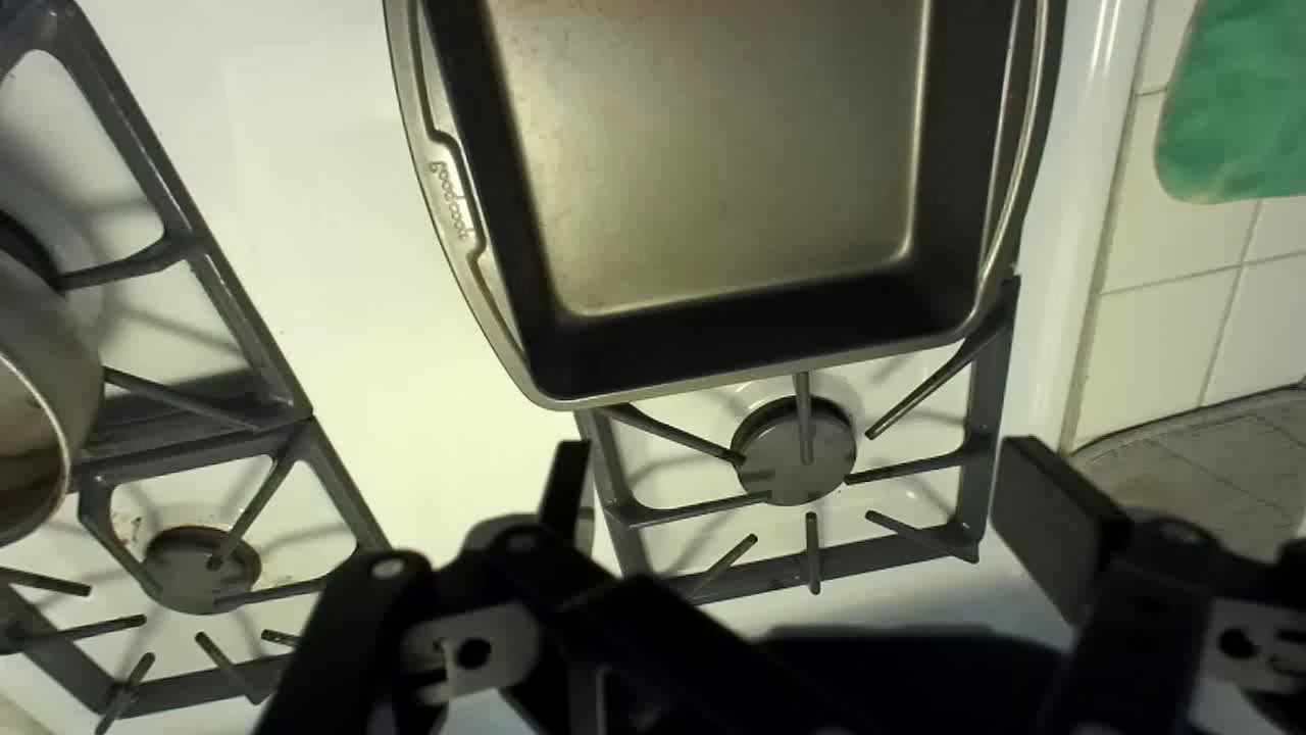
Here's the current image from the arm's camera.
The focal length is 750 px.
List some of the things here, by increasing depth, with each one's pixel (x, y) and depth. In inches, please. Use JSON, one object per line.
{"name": "stainless steel pot", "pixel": [51, 390], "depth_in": 12.0}
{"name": "metal baking pan", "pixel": [629, 199], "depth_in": 14.6}
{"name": "green cloth", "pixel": [1233, 127], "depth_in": 14.7}
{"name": "black stove grate", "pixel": [151, 429], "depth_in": 16.3}
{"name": "black stove grate", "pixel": [988, 347], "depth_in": 17.7}

